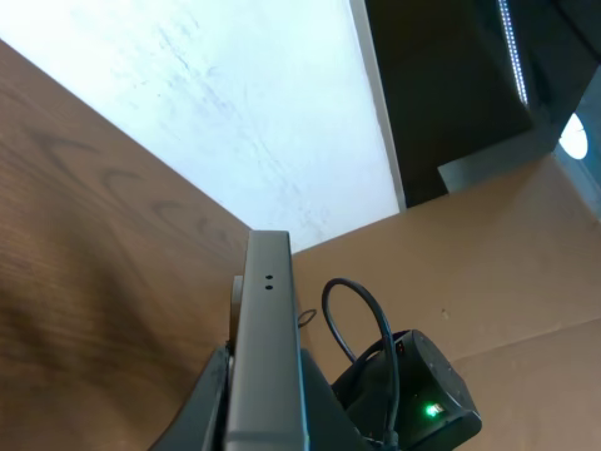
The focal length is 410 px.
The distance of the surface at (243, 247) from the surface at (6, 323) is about 618 millimeters.
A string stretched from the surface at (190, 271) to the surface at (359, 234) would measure 633 millimeters.
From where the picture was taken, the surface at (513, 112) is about 924 millimeters away.
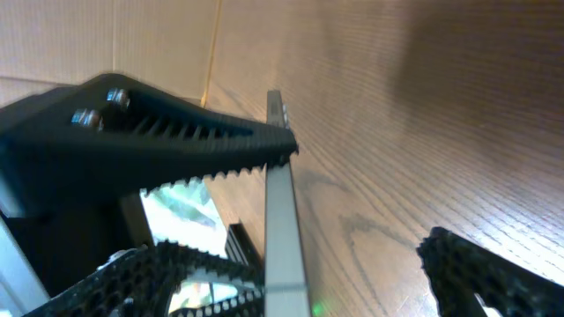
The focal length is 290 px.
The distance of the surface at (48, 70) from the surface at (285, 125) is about 698 millimeters.
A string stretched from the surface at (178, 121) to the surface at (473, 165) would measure 180 millimeters.
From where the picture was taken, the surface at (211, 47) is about 708 millimeters away.
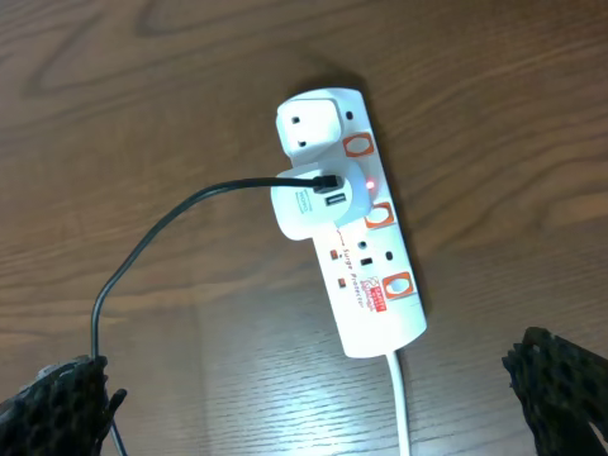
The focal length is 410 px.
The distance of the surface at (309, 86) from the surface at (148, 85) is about 150 millimeters.
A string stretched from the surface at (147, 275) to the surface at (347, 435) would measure 227 millimeters.
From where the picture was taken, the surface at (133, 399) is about 391 millimeters away.
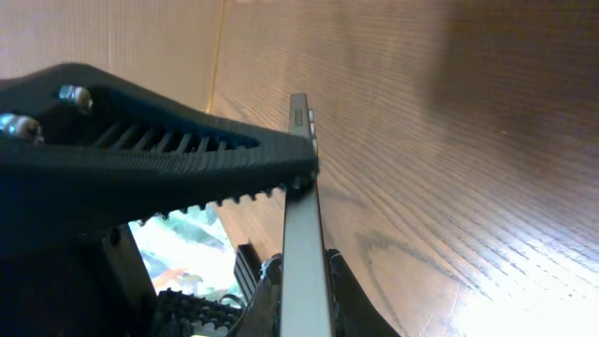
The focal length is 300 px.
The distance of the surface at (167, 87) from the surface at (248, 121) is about 281 millimeters.
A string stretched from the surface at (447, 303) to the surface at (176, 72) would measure 678 millimeters.
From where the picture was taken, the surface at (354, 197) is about 291 millimeters away.
